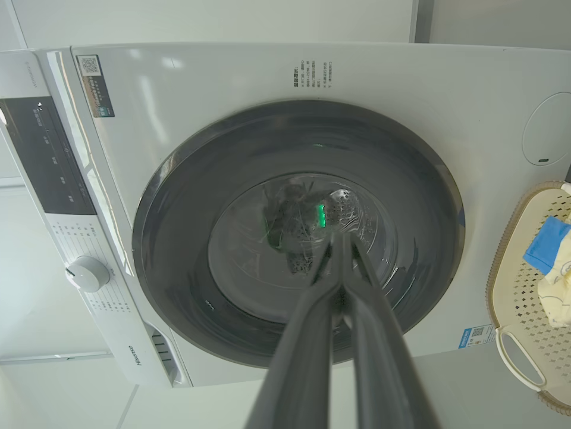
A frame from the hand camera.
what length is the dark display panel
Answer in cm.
13.5 cm

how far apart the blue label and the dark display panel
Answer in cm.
73.1 cm

